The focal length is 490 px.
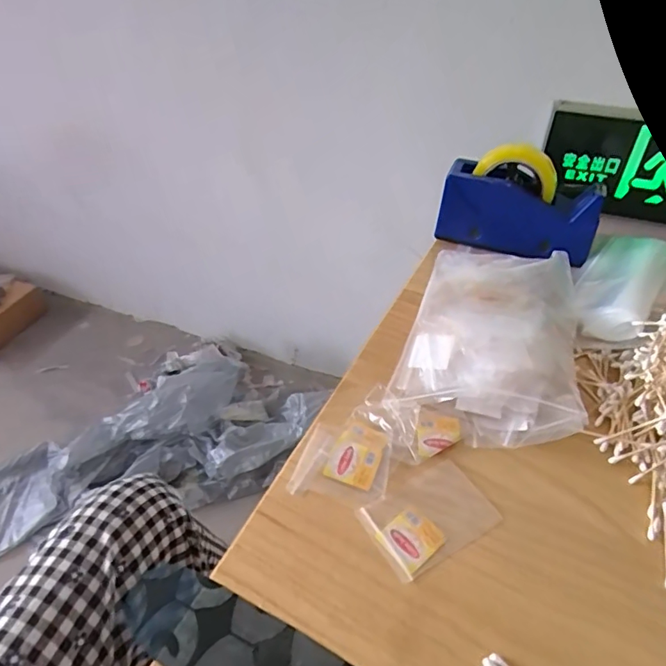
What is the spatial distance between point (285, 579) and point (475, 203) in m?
0.509

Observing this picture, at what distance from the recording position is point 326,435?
0.459 m

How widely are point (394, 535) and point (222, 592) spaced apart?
0.136 m

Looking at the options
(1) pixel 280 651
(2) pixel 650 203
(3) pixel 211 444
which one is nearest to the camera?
(1) pixel 280 651

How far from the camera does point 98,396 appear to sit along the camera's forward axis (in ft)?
3.869

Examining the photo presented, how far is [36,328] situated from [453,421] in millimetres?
1230

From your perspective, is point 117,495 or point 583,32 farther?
point 583,32

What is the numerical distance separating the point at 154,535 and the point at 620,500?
386mm

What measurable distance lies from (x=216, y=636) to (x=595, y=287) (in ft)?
1.711

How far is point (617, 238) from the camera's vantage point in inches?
25.83

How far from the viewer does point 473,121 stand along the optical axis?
1120 mm

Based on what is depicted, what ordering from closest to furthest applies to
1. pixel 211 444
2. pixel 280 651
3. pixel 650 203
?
pixel 280 651 < pixel 650 203 < pixel 211 444

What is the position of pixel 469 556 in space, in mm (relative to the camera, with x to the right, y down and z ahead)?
(104, 170, 377)

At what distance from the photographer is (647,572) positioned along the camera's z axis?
0.368 m

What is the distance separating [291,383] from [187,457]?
1.034 feet

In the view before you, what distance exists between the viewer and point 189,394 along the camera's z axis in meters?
0.968

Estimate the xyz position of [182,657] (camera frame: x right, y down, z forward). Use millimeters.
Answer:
(-100, 216, 329)

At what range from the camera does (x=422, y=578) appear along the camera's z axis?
365mm

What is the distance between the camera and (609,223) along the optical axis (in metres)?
0.668

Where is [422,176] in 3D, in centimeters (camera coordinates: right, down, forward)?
(22.5, -39.2, 123.9)

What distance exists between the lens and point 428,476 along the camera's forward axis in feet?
1.392
